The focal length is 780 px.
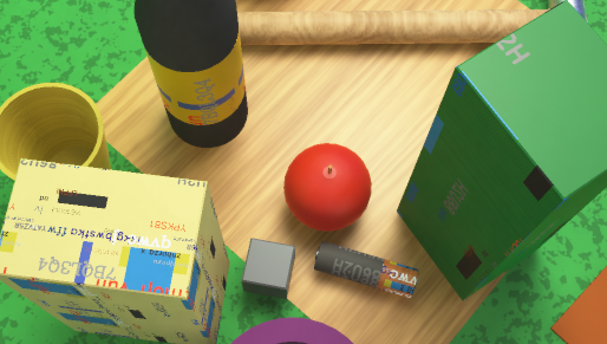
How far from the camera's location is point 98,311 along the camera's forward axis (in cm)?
44.2

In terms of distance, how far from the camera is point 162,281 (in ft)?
1.240

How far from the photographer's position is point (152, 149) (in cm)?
57.9

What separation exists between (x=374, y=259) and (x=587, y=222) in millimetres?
163

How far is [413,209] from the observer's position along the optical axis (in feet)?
1.730

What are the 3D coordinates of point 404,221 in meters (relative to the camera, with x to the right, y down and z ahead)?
(0.073, 0.036, 0.559)

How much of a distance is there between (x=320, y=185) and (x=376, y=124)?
9.9cm

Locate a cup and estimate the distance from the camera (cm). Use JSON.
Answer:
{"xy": [49, 129], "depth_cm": 54.8}

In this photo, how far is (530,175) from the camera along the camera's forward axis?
358mm

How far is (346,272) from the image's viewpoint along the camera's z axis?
52.9cm

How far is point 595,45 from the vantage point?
1.220 ft

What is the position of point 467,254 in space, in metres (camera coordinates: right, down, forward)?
(0.102, 0.052, 0.484)

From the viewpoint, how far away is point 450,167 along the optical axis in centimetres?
43.4

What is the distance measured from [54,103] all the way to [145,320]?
0.557 ft

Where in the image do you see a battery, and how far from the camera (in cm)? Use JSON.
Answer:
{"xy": [366, 268], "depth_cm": 52.7}

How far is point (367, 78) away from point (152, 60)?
18.9 centimetres
